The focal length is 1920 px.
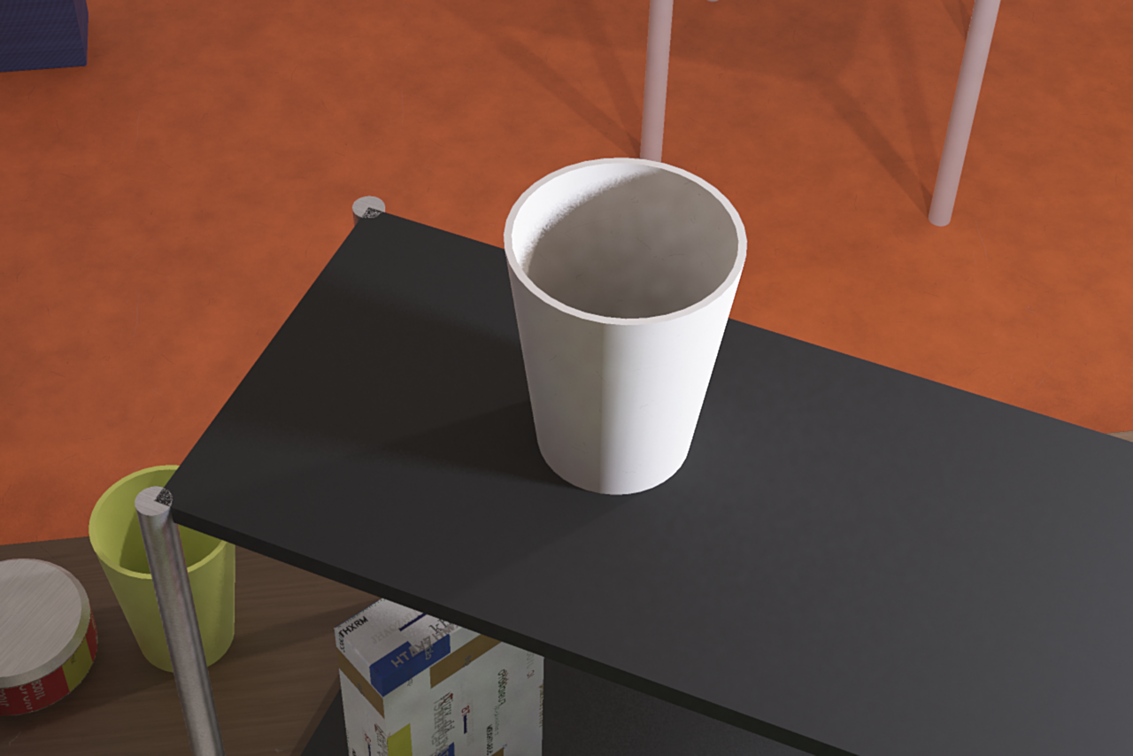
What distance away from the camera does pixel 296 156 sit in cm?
250.8

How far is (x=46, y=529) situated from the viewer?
2084mm

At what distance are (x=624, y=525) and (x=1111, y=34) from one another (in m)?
2.186

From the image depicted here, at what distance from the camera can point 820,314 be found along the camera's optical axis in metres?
2.331

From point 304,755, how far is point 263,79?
1740 millimetres

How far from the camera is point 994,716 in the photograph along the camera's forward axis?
688mm

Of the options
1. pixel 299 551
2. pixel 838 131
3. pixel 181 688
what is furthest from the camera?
pixel 838 131

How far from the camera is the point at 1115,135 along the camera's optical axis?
2.571 meters

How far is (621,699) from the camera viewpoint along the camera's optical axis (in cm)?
103.3

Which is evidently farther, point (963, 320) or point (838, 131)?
point (838, 131)

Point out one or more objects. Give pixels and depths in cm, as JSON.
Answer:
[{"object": "cup", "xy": [620, 266], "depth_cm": 75.3}]

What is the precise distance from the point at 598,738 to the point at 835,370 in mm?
305

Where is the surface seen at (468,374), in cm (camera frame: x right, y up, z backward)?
(-4.1, 0.1, -79.5)

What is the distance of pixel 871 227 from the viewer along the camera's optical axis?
243.8 cm

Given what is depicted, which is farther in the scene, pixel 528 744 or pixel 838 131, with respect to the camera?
pixel 838 131

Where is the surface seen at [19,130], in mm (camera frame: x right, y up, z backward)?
(-721, 326, -2531)

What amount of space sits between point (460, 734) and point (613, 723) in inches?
5.16

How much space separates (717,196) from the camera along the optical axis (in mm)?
711
